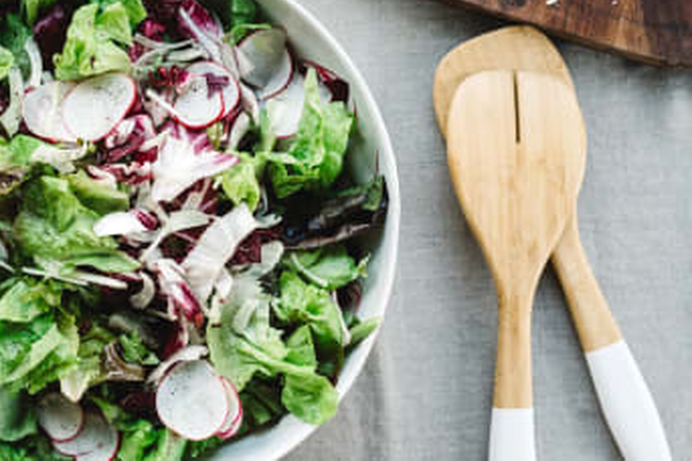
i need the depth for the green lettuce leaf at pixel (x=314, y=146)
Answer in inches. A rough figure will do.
24 inches
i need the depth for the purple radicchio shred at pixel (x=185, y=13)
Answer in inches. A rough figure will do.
25 inches
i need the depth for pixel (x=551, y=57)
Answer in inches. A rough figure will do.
28 inches
